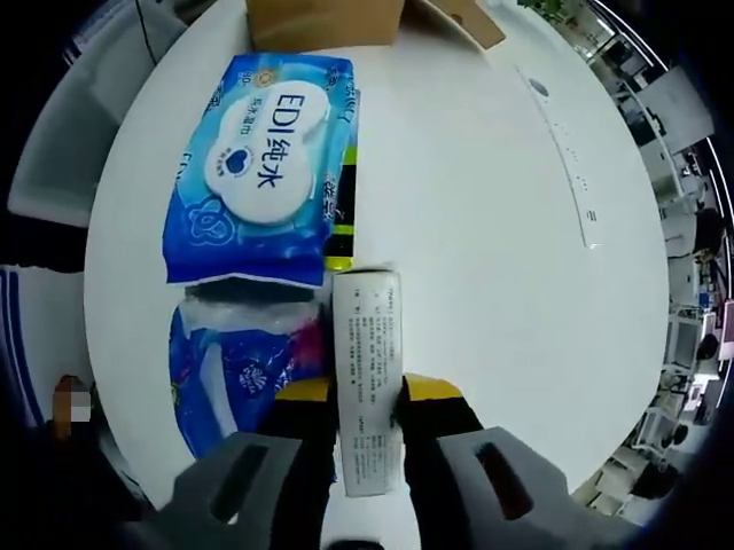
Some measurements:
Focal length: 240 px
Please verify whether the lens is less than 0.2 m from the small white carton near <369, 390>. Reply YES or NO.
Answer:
YES.
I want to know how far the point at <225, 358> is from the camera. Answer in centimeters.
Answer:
9.2
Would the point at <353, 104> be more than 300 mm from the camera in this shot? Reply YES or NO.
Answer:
NO.
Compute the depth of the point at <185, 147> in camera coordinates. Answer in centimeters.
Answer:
15.1
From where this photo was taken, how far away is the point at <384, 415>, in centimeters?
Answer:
8.8
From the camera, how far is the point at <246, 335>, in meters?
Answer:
0.100
